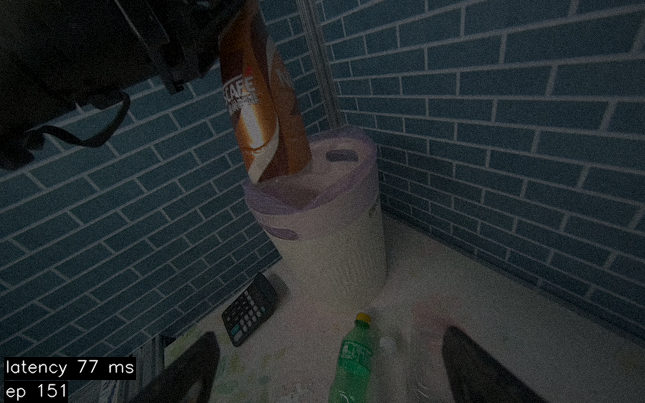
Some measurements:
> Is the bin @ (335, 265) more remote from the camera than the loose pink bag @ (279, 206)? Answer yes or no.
Yes
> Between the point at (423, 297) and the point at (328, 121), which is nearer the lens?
point at (423, 297)
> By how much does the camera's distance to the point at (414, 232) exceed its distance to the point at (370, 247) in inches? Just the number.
8
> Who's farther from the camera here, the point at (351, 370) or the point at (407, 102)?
point at (407, 102)
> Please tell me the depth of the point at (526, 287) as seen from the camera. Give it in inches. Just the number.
18
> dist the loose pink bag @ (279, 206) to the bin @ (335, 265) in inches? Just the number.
6
